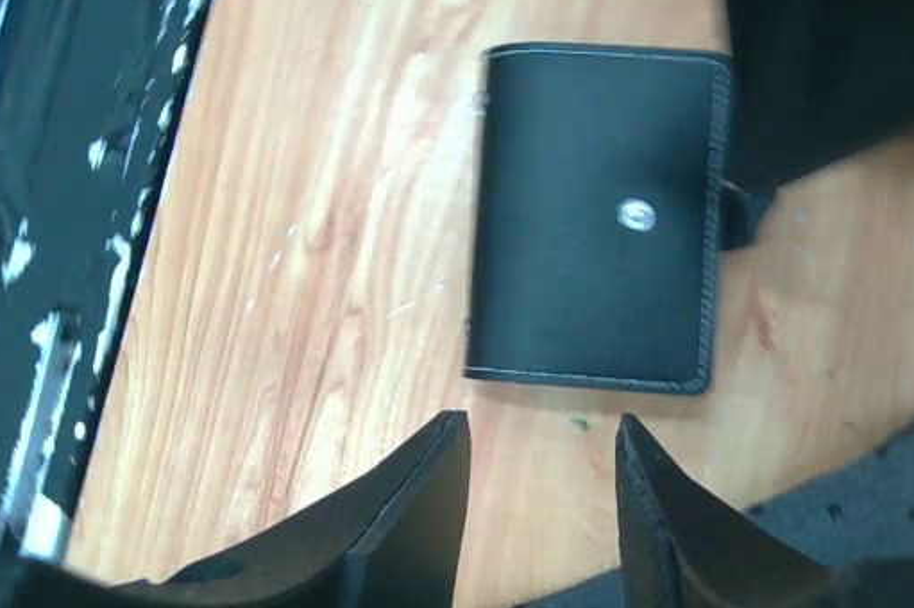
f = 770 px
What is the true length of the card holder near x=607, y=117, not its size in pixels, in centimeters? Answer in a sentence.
The estimated length of the card holder near x=607, y=117 is 10.4 cm.

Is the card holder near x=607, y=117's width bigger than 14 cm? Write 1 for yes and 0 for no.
0

